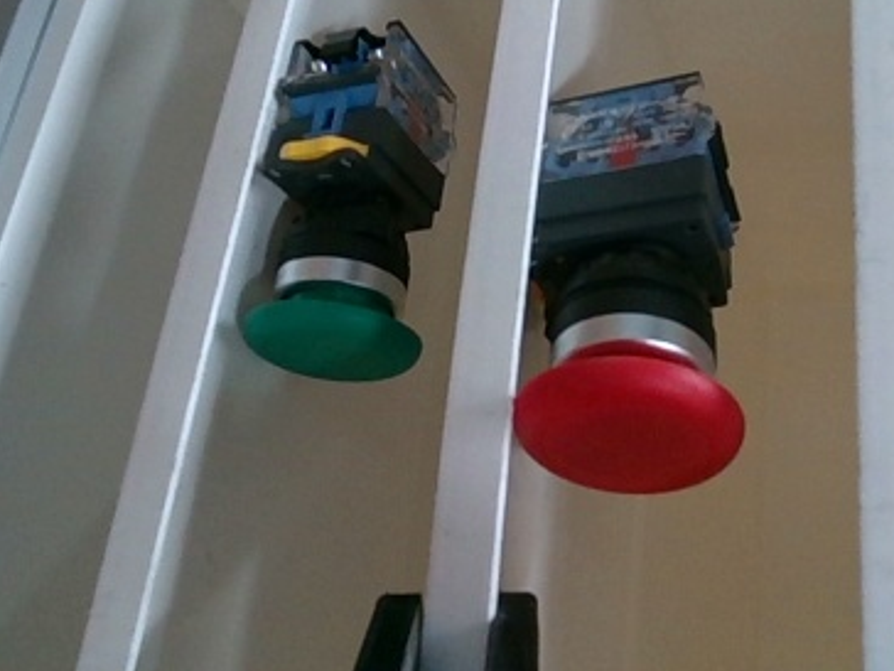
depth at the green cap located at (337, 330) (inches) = 7.6
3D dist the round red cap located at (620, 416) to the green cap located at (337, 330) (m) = 0.069
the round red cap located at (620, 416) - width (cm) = 3.6
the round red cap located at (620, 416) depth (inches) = 5.9
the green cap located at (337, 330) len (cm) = 3.4
